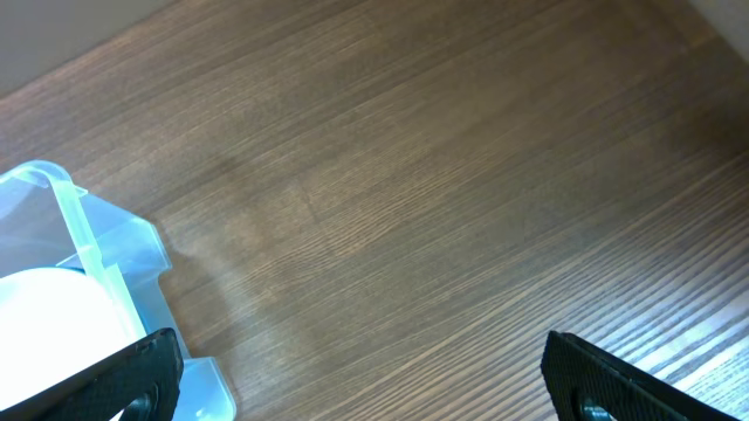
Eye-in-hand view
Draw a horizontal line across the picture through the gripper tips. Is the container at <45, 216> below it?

No.

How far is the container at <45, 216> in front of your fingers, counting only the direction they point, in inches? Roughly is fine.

9 in.

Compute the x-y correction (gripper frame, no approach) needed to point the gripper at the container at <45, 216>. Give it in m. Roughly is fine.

0.29 m left, 0.07 m down.

